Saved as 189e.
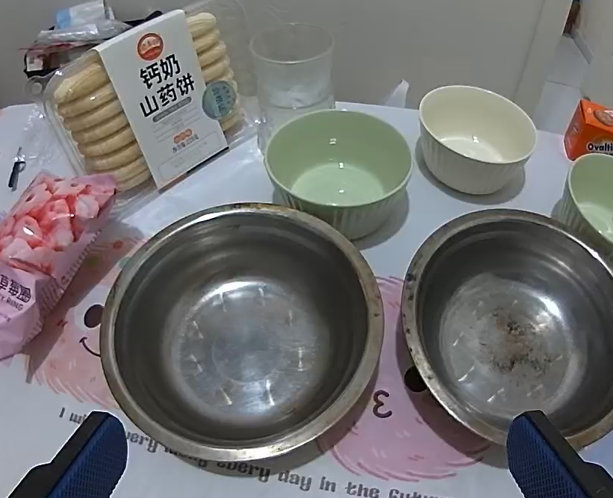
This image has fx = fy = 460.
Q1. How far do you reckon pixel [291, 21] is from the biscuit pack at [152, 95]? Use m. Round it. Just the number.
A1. 0.76

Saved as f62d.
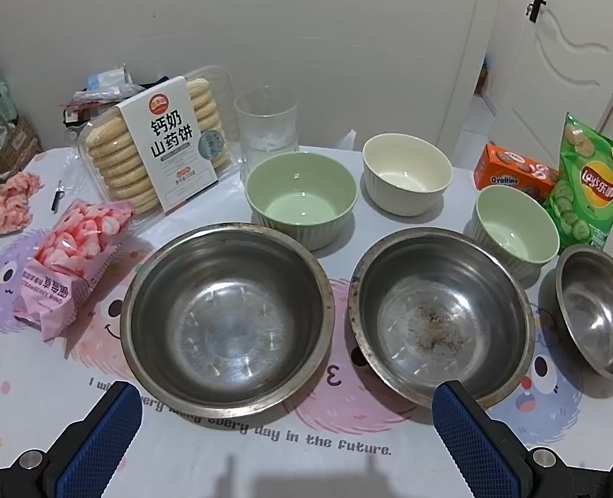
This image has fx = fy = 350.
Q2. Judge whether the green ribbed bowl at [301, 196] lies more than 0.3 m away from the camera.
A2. Yep.

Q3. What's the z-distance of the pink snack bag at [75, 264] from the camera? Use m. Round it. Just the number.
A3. 0.31

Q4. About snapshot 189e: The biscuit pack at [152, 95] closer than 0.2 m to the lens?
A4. Nope.

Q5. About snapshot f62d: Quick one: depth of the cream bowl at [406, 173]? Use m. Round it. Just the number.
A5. 0.47

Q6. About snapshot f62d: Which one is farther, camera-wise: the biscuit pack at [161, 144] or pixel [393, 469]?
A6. biscuit pack at [161, 144]

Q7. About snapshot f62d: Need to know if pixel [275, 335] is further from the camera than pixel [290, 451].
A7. Yep.

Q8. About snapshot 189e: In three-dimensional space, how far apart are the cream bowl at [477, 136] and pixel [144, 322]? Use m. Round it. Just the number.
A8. 0.37

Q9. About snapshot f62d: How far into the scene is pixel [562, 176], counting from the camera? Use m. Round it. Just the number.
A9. 0.36

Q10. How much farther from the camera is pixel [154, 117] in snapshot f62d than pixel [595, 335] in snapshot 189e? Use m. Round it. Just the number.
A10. 0.07

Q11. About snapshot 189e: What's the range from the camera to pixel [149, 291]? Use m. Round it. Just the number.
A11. 0.34

